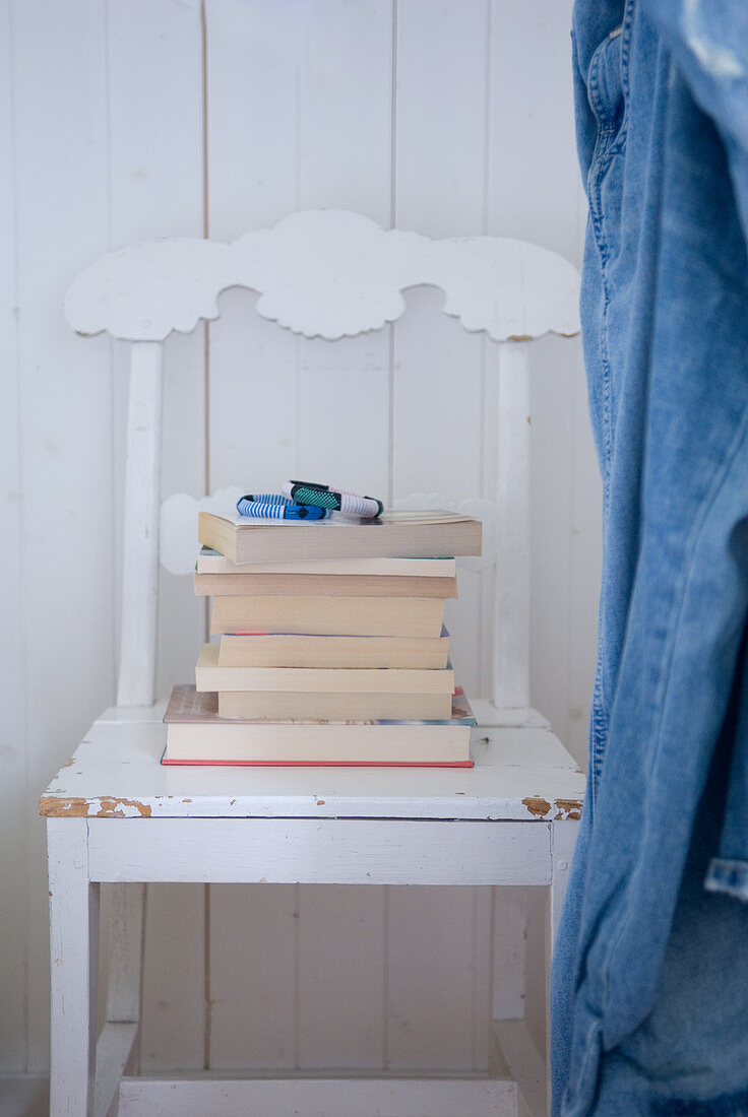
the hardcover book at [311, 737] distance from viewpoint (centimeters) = 99.6
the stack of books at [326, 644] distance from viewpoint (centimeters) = 99.6
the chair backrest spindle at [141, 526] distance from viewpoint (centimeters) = 116.9
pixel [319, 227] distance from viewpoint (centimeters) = 116.9
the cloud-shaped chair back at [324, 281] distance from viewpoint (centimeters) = 117.6
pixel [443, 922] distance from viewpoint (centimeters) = 130.2
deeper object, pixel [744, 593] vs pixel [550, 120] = pixel [550, 120]
